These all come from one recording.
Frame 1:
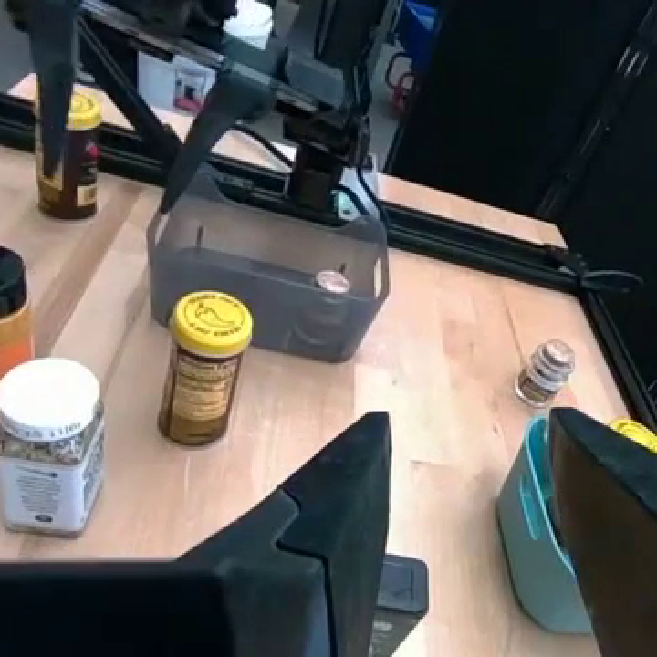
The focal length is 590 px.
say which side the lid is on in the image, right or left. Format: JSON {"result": "left"}
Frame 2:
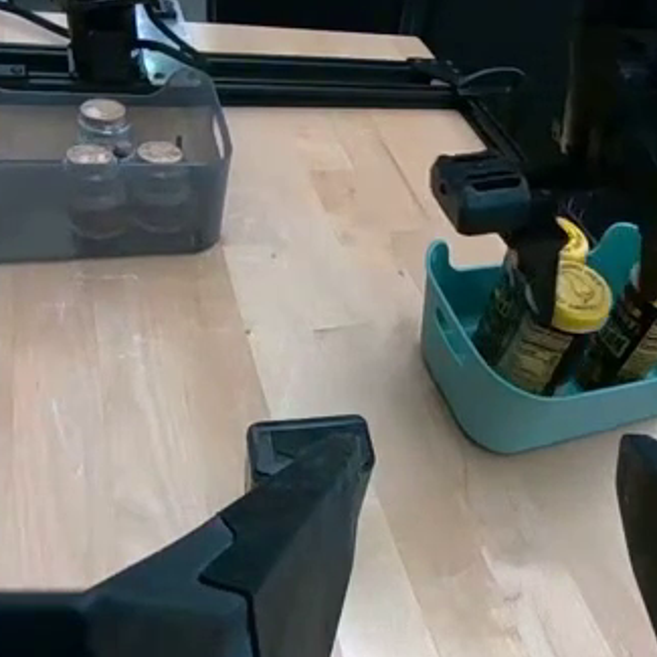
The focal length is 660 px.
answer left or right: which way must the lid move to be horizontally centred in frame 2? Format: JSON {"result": "left"}
